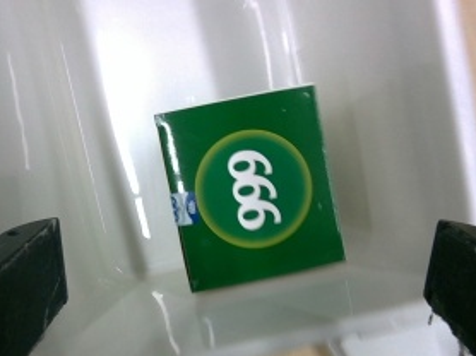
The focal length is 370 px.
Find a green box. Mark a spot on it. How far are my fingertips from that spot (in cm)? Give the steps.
Where the fingertips would meet: pixel (241, 226), depth ≈ 11.2 cm
Green box: pixel (243, 149), depth ≈ 16.1 cm
Ahead = object depth - fingertip depth = 16.1 - 11.2 = 4.9 cm
Right of the fingertips ≈ 0.5 cm
Down from the fingertips ≈ -3.0 cm
Total distance = sqrt(ahead^2 + right^2 + down^2) = sqrt(4.9^2 + 0.5^2 + (-3.0)^2) = 5.8 cm
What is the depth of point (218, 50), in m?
0.246
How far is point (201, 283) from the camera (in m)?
0.164
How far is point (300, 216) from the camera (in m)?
0.162
